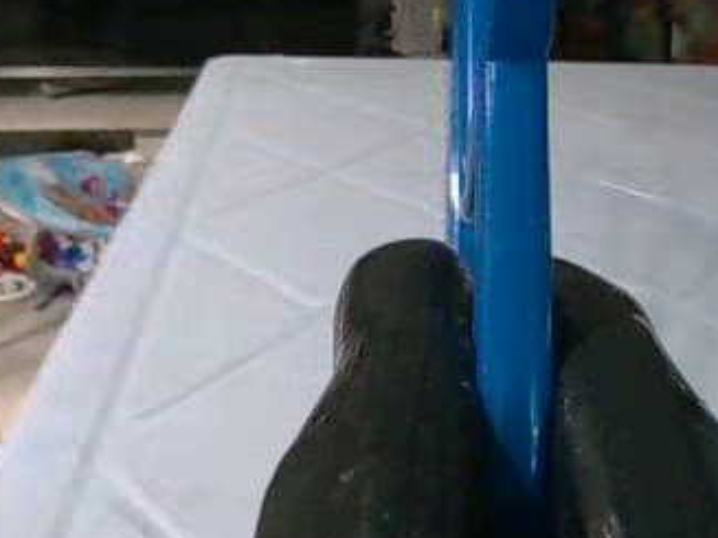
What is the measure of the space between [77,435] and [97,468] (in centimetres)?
1.9

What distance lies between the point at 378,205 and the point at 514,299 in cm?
40.0

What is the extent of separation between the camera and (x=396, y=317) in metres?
0.077

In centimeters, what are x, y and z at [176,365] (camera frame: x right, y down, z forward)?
(-6.5, 3.5, 32.7)

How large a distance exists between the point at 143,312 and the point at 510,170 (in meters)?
0.304

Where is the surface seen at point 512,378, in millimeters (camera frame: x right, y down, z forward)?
(12, 9, 71)

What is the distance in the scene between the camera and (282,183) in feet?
1.640

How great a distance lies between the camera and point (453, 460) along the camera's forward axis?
2.47 inches

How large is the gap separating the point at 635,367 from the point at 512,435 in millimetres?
11

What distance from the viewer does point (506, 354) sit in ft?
0.234

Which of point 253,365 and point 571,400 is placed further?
point 253,365

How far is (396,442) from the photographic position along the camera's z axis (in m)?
0.063

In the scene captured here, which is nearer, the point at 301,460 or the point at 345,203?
the point at 301,460

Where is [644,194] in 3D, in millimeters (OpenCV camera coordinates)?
(162, -42, 492)

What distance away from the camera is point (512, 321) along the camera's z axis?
0.236 ft

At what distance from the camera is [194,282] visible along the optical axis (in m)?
0.387

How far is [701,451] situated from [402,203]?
1.364 feet

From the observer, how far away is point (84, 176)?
5.247 ft

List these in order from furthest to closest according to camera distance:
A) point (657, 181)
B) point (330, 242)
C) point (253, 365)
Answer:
1. point (657, 181)
2. point (330, 242)
3. point (253, 365)

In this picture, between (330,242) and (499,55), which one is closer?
(499,55)

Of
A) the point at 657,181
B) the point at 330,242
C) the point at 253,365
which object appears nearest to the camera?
the point at 253,365

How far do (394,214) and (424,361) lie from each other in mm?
390

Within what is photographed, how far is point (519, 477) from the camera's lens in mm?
69
